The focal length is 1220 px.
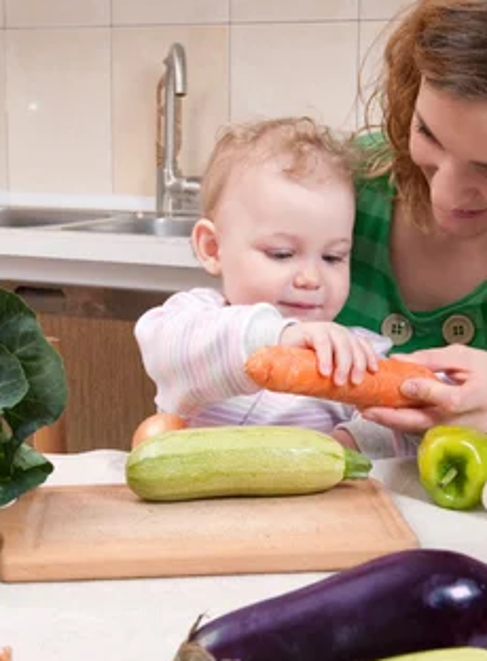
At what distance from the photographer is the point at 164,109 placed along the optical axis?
9.27 ft

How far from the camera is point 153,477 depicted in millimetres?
1023

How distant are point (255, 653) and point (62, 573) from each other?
0.30m

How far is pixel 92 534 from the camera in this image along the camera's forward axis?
0.95 meters

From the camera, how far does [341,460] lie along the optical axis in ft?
3.44

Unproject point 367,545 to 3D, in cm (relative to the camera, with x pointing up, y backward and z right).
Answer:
(-16, -92, 9)

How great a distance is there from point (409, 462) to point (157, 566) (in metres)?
0.37

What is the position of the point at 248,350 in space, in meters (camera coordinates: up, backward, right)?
(-0.02, -1.21, 0.01)

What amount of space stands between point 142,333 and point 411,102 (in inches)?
17.2

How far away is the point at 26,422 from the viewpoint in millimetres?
1002

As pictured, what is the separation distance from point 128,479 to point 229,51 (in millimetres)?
1990

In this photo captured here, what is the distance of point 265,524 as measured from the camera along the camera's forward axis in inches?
37.9

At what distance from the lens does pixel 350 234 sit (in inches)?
56.8

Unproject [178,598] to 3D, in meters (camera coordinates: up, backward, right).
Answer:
(-0.19, -0.87, -0.05)

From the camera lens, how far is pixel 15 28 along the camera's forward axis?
316 cm

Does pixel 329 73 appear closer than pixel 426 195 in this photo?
No

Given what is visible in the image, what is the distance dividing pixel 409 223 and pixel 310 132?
171mm

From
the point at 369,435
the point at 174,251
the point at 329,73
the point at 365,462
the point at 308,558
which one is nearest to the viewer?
the point at 308,558

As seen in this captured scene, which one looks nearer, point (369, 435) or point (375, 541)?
point (375, 541)

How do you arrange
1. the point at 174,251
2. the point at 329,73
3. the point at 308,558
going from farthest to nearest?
1. the point at 329,73
2. the point at 174,251
3. the point at 308,558

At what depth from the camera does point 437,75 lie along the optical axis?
124 cm

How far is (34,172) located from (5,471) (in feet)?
7.42

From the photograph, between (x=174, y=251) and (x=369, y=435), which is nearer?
(x=369, y=435)
